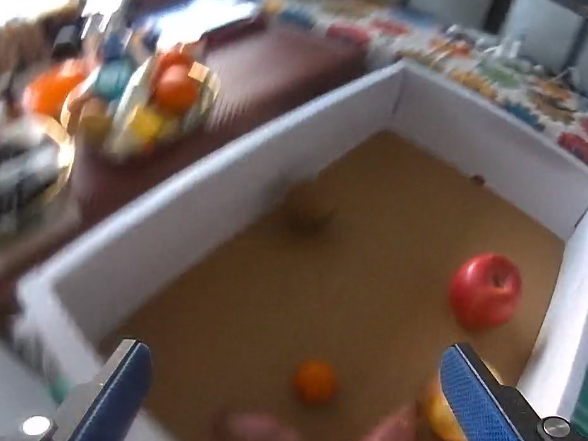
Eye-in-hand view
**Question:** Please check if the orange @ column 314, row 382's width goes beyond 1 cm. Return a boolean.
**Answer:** True

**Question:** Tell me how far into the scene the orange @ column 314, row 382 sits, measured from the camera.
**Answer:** About 26.4 cm.

